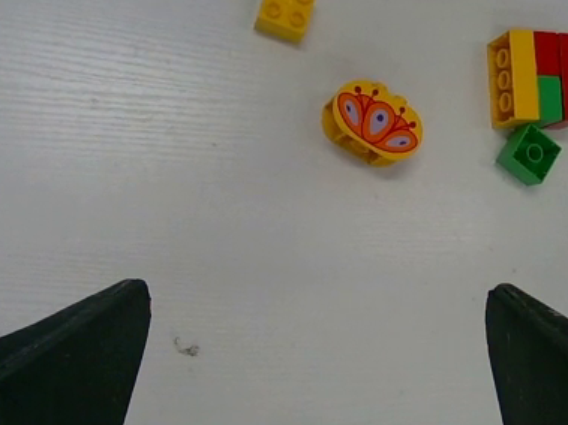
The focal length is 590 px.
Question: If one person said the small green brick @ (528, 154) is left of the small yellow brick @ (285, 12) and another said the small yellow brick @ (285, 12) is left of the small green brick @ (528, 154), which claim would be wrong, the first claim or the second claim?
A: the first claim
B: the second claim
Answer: A

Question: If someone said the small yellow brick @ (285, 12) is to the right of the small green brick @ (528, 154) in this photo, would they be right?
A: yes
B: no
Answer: B

